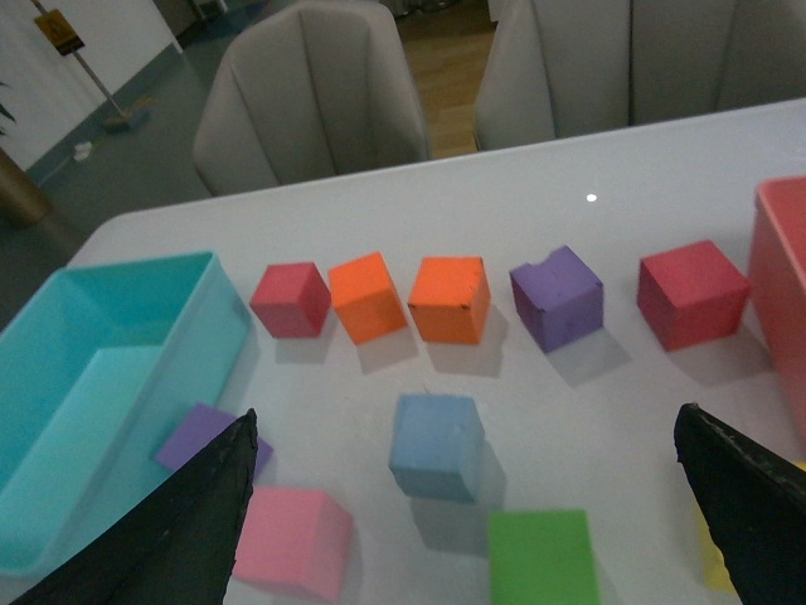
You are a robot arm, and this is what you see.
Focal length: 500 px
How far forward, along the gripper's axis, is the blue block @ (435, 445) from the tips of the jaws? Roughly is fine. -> About 19 centimeters.
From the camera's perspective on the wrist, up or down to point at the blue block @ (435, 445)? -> Camera frame says down.
